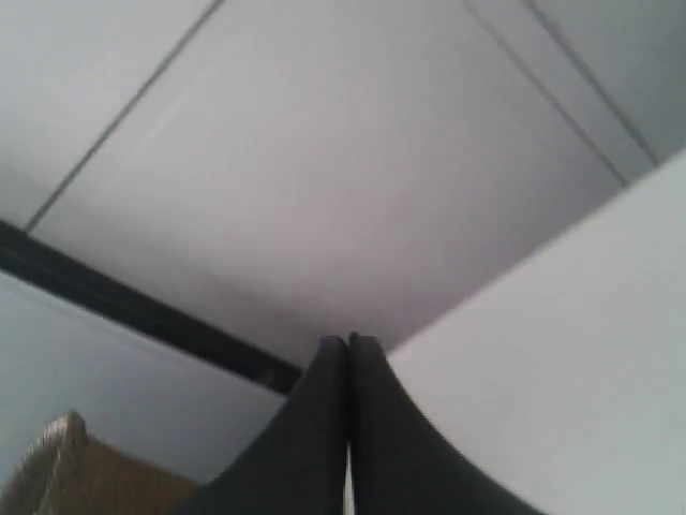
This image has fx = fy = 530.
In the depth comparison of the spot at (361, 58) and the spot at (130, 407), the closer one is the spot at (361, 58).
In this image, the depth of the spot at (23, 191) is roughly 0.90 meters.
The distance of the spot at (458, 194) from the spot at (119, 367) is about 0.72 meters.
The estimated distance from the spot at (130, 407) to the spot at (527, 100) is 0.92 meters.
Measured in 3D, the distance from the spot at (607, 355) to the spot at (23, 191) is 0.90 meters.
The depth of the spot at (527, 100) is 0.92 meters.
